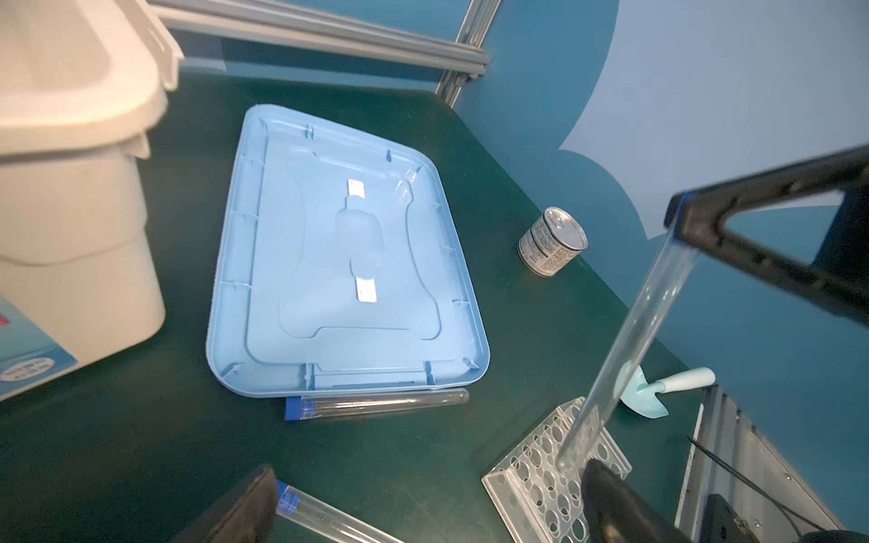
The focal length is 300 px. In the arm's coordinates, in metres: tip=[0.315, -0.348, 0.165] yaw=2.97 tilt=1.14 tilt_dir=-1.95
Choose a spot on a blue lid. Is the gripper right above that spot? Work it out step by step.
Blue lid: at (345, 310)
Going straight down, the gripper lands at: (332, 514)
Error right in the image ≈ -0.015 m, ignoring height (the point only appears right of the landing spot because of the viewpoint)
Error up in the image ≈ 0.146 m
Image right, in the arm's axes = (cos(yaw), sin(yaw)) = (cos(2.97), sin(2.97)) = (-0.985, 0.171)
Image up, in the arm's axes = (-sin(yaw), cos(yaw)) = (-0.171, -0.985)
Move = error right × image right + error up × image up = -0.015 × (-0.985, 0.171) + 0.146 × (-0.171, -0.985) = (-0.010, -0.146) m
Goal = tip + move = (0.315, -0.348) + (-0.010, -0.146) = (0.305, -0.494) m
Length of the move = √((-0.010)² + (-0.146)²) = 0.146 m
Lined up (within 0.02 m)? 0.146 ≥ 0.02, so no
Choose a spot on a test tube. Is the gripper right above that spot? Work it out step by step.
Test tube: at (306, 408)
Going straight down, the gripper lands at: (332, 514)
Error right in the image ≈ -0.032 m
Error up in the image ≈ 0.059 m
Image right, in the arm's axes = (cos(yaw), sin(yaw)) = (cos(2.97), sin(2.97)) = (-0.985, 0.171)
Image up, in the arm's axes = (-sin(yaw), cos(yaw)) = (-0.171, -0.985)
Move = error right × image right + error up × image up = -0.032 × (-0.985, 0.171) + 0.059 × (-0.171, -0.985) = (0.021, -0.064) m
Goal = tip + move = (0.315, -0.348) + (0.021, -0.064) = (0.336, -0.412) m
Length of the move = √(0.021² + (-0.064)²) = 0.067 m
Lined up (within 0.02 m)? 0.067 ≥ 0.02, so no
